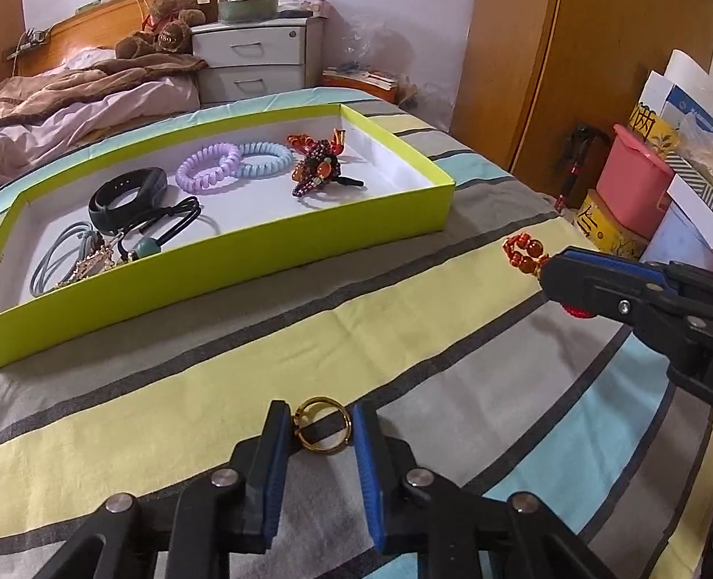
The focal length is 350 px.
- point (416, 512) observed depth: 6.8cm
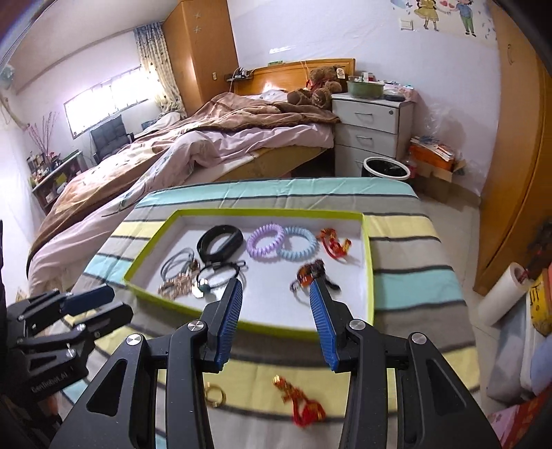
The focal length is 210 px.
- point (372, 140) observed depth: 98.4cm
